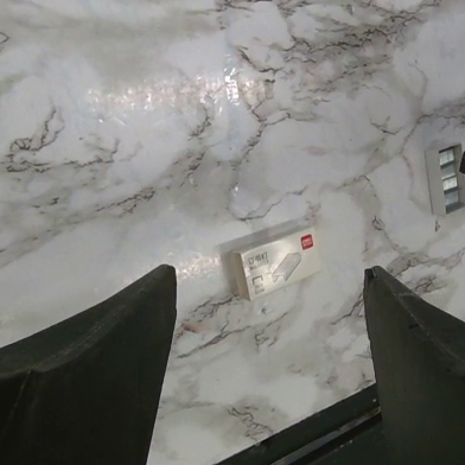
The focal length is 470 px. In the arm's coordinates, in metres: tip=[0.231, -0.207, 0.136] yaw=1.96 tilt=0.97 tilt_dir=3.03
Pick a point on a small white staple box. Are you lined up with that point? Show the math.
Small white staple box: at (280, 261)
Spot straight below the gripper: (147, 239)
Offset right in the image ≈ 0.075 m
Offset up in the image ≈ -0.017 m
Image right, in the arm's axes = (cos(yaw), sin(yaw)) = (cos(1.96), sin(1.96)) = (-0.379, 0.925)
Image up, in the arm's axes = (-sin(yaw), cos(yaw)) = (-0.925, -0.379)
Move = offset right * image right + offset up * image up = 0.075 * (-0.379, 0.925) + (-0.017) * (-0.925, -0.379) = (-0.013, 0.076) m
Target = tip + move = (0.231, -0.207) + (-0.013, 0.076) = (0.218, -0.131) m
Distance to move = sqrt((-0.013)^2 + 0.076^2) = 0.077 m
Lined up (within 0.02 m)? 0.077 >= 0.02, so no
